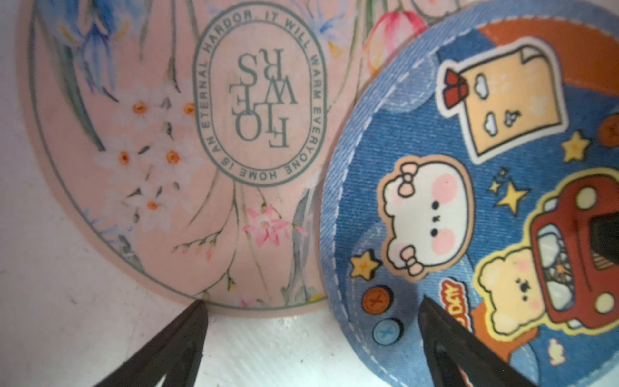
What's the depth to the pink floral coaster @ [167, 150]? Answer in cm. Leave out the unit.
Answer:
8.8
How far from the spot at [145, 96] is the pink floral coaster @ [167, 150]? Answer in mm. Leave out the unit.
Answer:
21
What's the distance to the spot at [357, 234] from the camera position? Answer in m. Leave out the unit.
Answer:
0.096
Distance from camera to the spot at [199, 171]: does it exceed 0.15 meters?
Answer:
No
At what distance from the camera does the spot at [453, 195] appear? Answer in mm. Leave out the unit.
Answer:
95
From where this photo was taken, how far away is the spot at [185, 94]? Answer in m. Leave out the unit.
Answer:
0.086
